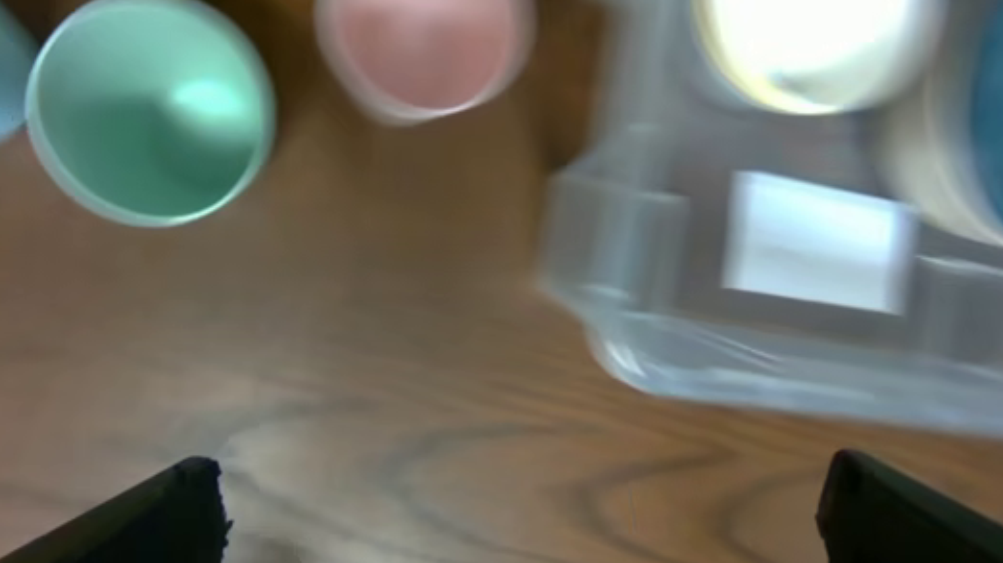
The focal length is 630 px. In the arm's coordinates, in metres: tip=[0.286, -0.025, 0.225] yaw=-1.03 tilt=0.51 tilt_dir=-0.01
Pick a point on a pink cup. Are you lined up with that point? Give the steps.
Pink cup: at (425, 6)
Spot straight below the gripper: (378, 318)
Offset right in the image ≈ 0.016 m
Offset up in the image ≈ 0.142 m
Image right, in the arm's axes = (cos(yaw), sin(yaw)) = (cos(-1.03), sin(-1.03)) = (0.515, -0.857)
Image up, in the arm's axes = (-sin(yaw), cos(yaw)) = (0.857, 0.515)
Move = offset right × image right + offset up × image up = 0.016 × (0.515, -0.857) + 0.142 × (0.857, 0.515) = (0.130, 0.059) m
Target = tip + move = (0.286, -0.025) + (0.130, 0.059) = (0.416, 0.034) m
Distance to move = √(0.130² + 0.059²) = 0.143 m
Lined up (within 0.02 m)? 0.143 ≥ 0.02, so no
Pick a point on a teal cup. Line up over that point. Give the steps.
Teal cup: at (148, 85)
Spot straight below the gripper: (378, 318)
Offset right in the image ≈ -0.101 m
Offset up in the image ≈ 0.106 m
Image right, in the arm's axes = (cos(yaw), sin(yaw)) = (cos(-1.03), sin(-1.03)) = (0.515, -0.857)
Image up, in the arm's axes = (-sin(yaw), cos(yaw)) = (0.857, 0.515)
Move = offset right × image right + offset up × image up = -0.101 × (0.515, -0.857) + 0.106 × (0.857, 0.515) = (0.039, 0.141) m
Target = tip + move = (0.286, -0.025) + (0.039, 0.141) = (0.325, 0.116) m
Distance to move = √(0.039² + 0.141²) = 0.146 m
Already lined up (within 0.02 m)? 0.146 ≥ 0.02, so no
